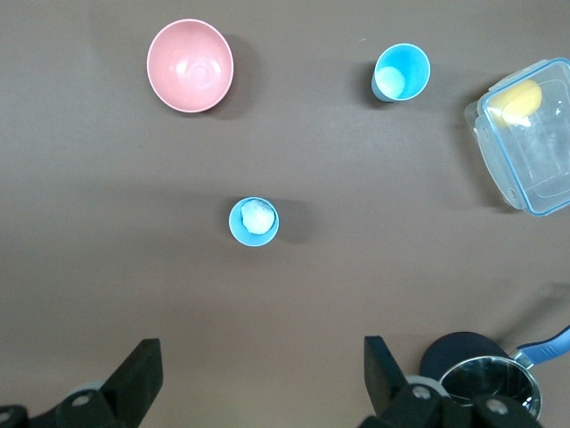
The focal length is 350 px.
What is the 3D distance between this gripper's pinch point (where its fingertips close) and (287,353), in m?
0.53

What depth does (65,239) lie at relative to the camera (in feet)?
2.10

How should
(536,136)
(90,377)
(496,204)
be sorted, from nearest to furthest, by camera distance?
(536,136)
(496,204)
(90,377)

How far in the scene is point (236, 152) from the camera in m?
0.59

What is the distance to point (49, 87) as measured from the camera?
0.59m

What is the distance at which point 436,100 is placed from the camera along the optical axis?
0.56 metres

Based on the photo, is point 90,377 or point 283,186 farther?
point 90,377

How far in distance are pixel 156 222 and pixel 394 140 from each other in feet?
1.45

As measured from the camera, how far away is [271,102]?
1.882 feet

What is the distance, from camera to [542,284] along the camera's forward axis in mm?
600

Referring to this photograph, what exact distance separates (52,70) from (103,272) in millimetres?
365

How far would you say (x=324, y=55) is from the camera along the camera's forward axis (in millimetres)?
555

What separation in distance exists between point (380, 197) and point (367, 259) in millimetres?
113

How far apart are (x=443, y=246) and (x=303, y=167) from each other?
0.28 meters

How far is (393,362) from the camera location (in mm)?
125

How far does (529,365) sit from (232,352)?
512mm

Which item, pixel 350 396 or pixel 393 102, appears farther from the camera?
pixel 350 396

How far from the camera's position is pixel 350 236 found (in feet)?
1.99

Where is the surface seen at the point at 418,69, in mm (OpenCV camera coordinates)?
(192, -214, 502)

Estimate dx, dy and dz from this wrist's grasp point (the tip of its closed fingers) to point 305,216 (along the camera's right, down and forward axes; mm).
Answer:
(44, -58, 441)

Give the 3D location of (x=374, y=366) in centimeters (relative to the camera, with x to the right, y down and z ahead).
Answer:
(3.3, 5.8, 13.1)

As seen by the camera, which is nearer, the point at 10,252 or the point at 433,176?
the point at 433,176

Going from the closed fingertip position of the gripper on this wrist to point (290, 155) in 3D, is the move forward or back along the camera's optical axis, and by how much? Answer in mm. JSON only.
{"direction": "forward", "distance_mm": 424}

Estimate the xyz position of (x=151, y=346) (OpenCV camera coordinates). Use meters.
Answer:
(-0.055, 0.053, 0.140)

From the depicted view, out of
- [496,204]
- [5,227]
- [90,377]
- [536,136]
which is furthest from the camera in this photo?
[90,377]

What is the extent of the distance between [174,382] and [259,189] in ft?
1.39

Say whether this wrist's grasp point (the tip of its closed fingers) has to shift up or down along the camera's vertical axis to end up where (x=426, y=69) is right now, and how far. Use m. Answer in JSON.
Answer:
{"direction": "up", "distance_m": 0.264}
